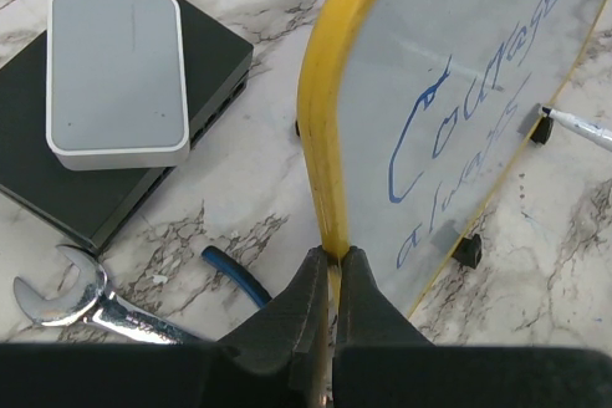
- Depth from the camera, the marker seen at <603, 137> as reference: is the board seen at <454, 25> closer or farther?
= closer
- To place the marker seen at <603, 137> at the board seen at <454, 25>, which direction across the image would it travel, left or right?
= left
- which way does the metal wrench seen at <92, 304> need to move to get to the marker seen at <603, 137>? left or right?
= right
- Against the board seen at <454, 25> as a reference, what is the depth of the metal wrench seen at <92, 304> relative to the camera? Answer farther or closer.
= farther
